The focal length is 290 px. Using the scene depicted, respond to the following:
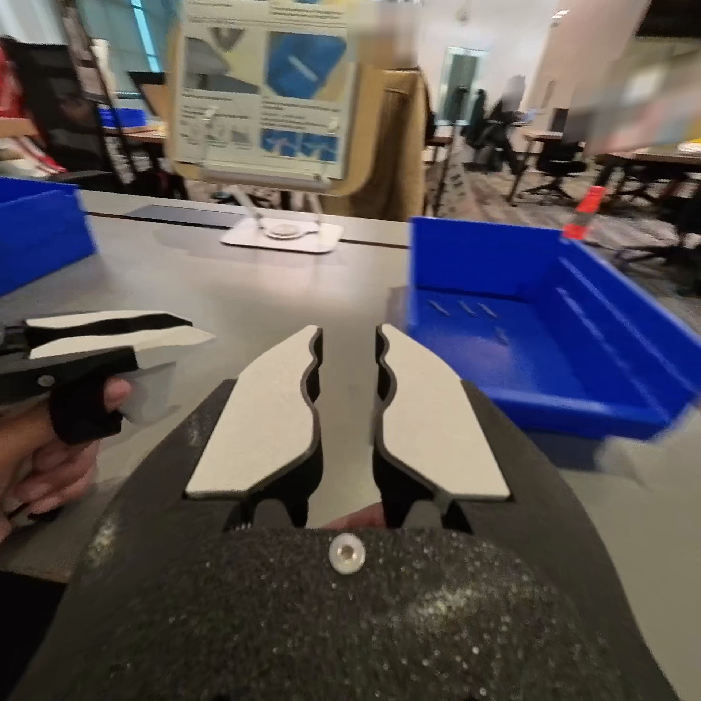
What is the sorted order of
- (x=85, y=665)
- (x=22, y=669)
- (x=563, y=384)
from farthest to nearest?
(x=563, y=384) → (x=22, y=669) → (x=85, y=665)

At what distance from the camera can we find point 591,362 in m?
0.307

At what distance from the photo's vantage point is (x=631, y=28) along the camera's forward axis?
4.463 m

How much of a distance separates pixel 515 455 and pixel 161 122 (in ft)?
11.424

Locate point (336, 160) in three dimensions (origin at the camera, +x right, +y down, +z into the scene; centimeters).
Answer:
(-2.2, -29.7, 46.1)

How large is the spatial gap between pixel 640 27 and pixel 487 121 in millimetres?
2433

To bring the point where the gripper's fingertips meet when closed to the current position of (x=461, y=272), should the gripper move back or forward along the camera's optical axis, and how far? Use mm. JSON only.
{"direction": "forward", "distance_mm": 312}

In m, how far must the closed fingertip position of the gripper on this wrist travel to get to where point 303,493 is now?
0.084

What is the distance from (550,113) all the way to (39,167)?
6610 millimetres

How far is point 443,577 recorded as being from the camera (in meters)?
0.047

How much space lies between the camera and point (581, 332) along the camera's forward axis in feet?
1.079

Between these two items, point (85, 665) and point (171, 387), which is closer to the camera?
point (85, 665)

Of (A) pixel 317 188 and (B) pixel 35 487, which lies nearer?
(B) pixel 35 487

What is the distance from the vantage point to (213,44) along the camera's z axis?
450 mm

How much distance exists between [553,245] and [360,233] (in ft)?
1.229

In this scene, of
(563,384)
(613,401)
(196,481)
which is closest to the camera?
(196,481)

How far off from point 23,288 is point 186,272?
0.685 feet

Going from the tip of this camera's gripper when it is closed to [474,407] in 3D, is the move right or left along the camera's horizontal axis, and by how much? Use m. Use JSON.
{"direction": "right", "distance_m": 0.036}

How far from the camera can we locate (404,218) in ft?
5.281

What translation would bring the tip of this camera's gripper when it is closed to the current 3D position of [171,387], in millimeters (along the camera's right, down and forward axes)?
(-176, 46, 148)

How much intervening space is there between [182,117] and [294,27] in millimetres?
216

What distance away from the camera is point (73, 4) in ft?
2.822

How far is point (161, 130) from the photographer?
2.343 meters

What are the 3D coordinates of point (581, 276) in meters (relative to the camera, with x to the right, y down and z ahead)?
(0.275, -0.089, 0.351)

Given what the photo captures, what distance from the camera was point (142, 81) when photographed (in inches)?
85.46

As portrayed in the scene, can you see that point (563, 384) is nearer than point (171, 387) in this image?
No

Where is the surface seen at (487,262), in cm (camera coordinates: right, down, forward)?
(20.6, -13.2, 44.1)
